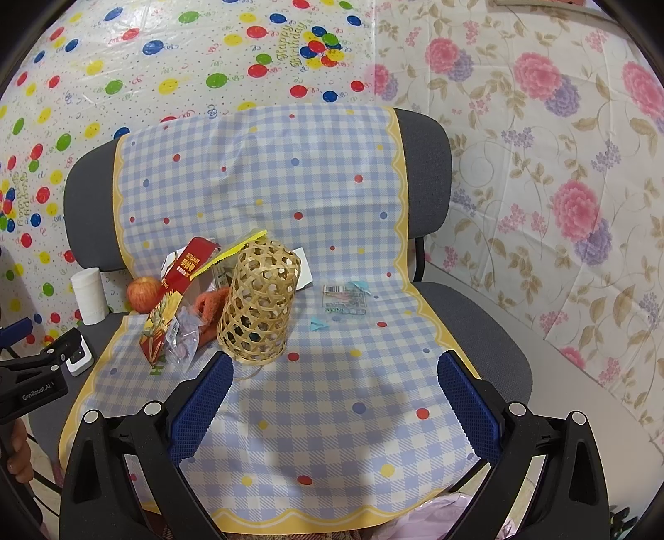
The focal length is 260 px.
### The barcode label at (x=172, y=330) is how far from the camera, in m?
0.288 m

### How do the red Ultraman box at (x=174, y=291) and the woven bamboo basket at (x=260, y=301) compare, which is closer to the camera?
The woven bamboo basket

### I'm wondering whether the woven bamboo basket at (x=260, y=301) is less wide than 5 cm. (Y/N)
N

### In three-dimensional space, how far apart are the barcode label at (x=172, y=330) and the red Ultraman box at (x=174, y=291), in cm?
5.9 cm

